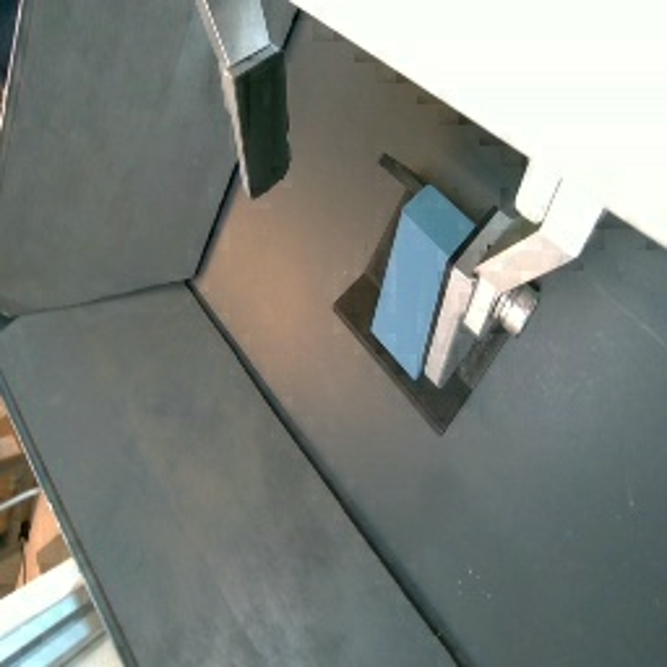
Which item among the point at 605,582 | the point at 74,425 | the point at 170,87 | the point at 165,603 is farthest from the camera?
the point at 74,425

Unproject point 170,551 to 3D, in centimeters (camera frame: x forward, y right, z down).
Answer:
(37.7, -14.5, 15.2)

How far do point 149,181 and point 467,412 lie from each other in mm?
358

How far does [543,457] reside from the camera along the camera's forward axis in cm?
30.8

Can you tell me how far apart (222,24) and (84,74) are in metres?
0.338

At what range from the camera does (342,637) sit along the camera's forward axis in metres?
0.352

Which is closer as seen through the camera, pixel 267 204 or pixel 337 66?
pixel 337 66

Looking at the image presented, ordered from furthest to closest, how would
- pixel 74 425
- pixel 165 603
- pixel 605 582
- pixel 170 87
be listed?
pixel 74 425, pixel 170 87, pixel 165 603, pixel 605 582

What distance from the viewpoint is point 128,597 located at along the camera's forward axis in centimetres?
36.3

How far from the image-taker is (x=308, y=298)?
40.2 centimetres

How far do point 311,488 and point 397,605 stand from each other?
110 millimetres

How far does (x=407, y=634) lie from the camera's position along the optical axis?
351mm

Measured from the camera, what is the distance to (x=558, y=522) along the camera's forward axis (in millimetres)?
306

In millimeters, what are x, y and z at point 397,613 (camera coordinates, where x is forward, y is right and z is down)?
(357, 63, 186)

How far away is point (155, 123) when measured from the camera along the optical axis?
404mm

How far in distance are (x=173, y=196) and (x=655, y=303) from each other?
428 millimetres

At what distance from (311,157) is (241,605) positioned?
12.44 inches

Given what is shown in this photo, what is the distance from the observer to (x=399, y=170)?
0.919 ft

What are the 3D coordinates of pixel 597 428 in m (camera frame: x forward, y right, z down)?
(0.288, 0.195, 0.051)

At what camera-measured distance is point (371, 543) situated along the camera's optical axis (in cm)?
38.9

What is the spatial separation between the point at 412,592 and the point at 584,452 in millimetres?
176

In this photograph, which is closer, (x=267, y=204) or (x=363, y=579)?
(x=363, y=579)
